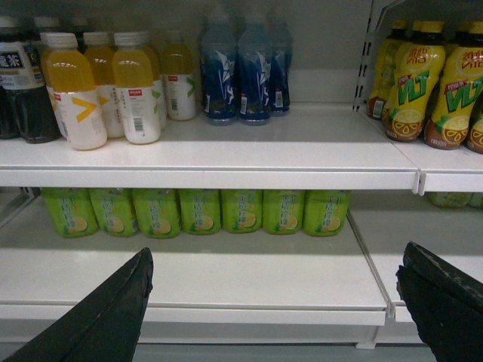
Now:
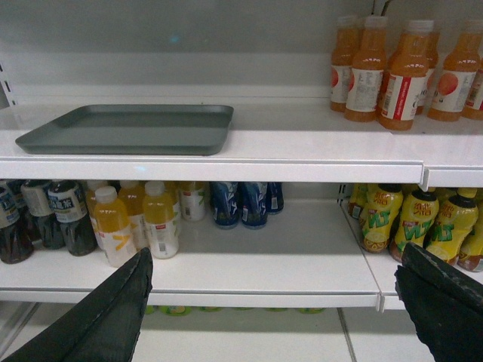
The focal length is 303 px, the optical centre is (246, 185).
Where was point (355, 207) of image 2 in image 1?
[376, 102]
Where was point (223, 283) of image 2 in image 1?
[214, 162]
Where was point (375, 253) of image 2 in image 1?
[406, 141]
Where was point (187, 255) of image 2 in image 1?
[171, 142]
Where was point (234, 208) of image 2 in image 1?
[230, 96]
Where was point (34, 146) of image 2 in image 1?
out of view
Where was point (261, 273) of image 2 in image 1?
[264, 155]
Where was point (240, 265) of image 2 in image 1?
[237, 149]
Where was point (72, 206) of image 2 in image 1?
[20, 65]
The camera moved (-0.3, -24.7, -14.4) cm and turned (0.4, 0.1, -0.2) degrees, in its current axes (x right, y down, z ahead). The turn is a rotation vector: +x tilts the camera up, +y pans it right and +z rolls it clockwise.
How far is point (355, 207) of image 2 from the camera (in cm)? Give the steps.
Same point in image 1: (376, 102)
Lens distortion: small
Without the rotation = (376, 102) rotated by (-0.4, -0.1, 0.2) degrees = (375, 105)
Shift in y = 105 - 207 = -102 px
Pixels from centre = 105 - 185 = -80 px
Depth = (focal length × move down - pixels from centre × move ahead) / shift = (303 × (-24.7) - (-80) × (-14.4)) / (-102) = (-7484.1 - 1152) / (-102) = -8636.1 / (-102) = 84.7 cm
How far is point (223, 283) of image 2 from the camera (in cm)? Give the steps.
Same point in image 1: (214, 162)
Lens distortion: small
Without the rotation = (214, 162) rotated by (-0.4, -0.1, 0.2) degrees = (214, 164)
Shift in y = 164 - 283 = -119 px
Pixels from centre = 164 - 185 = -21 px
Depth = (focal length × move down - pixels from centre × move ahead) / shift = (303 × (-24.7) - (-21) × (-14.4)) / (-119) = (-7484.1 - 302.4) / (-119) = -7786.5 / (-119) = 65.4 cm
